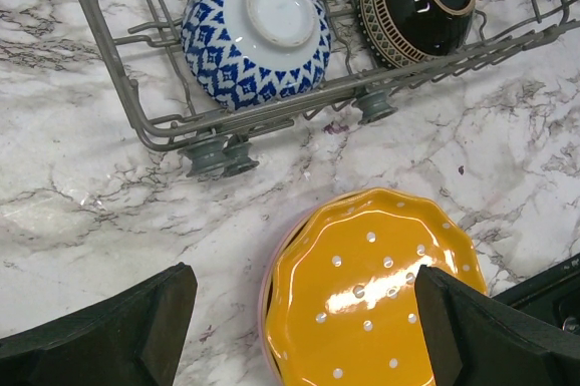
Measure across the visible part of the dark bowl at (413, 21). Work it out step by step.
Actual size: about 9.5 cm
Opposite edges: (360, 24), (471, 24)
Size in the image = 471 - 360 = 111 px
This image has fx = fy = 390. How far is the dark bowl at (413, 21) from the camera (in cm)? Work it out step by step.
Depth = focal length * actual size / size in the image = 390 * 9.5 / 111 = 33.4 cm
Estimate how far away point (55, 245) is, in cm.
26.5
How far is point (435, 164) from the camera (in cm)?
39.4
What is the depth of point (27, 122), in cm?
26.1
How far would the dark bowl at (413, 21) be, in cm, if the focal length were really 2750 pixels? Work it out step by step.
Depth = focal length * actual size / size in the image = 2750 * 9.5 / 111 = 235.4 cm
